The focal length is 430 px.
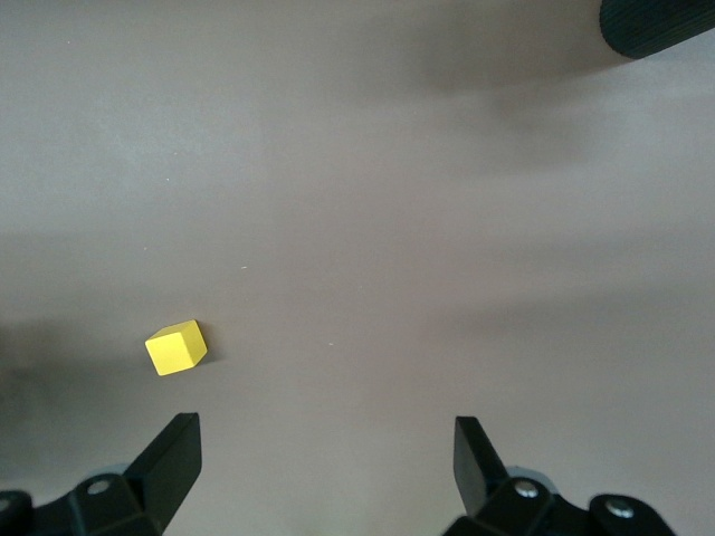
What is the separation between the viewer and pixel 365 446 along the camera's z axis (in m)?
0.609

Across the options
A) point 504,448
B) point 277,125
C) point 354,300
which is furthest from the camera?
point 504,448

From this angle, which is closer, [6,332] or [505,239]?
[505,239]

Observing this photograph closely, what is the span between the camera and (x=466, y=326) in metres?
0.565

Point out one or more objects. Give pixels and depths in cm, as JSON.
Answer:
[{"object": "block", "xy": [178, 347], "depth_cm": 52.7}]

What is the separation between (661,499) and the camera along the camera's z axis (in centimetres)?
61.2

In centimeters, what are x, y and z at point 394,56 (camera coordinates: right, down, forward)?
(4.0, -24.7, 49.7)

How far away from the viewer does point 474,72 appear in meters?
0.498

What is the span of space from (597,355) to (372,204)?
0.357m

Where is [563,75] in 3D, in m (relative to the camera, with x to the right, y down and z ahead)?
(0.235, -0.225, 0.496)

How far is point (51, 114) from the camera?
52.3 cm

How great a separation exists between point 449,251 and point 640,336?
0.278 meters

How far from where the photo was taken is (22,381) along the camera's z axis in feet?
1.978

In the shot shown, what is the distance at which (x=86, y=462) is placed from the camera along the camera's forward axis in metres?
0.629

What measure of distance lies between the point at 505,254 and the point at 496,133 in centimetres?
14.7

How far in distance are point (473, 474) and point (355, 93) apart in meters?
0.468

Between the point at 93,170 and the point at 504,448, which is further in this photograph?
the point at 504,448

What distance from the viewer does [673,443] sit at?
0.593 meters
